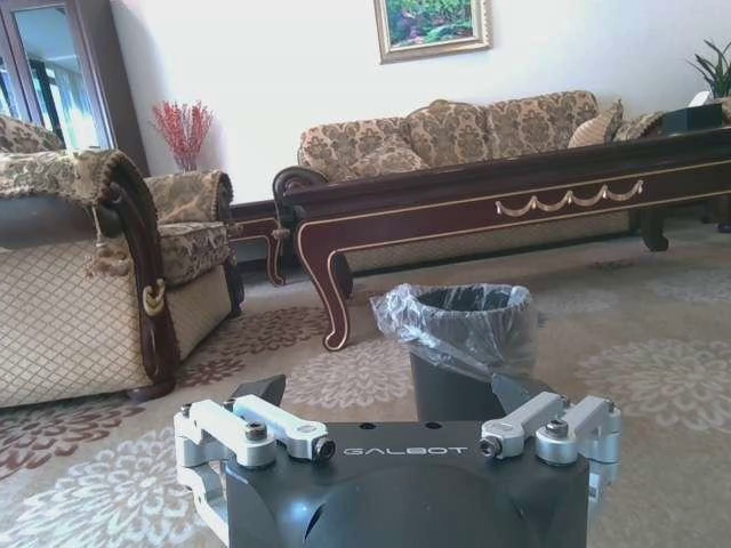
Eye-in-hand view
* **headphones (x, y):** Not found
* **pixel (98, 282) camera depth:** 1.15 metres
* **Distance (pixel (315, 275), the table at (514, 188)):** 0.65 metres
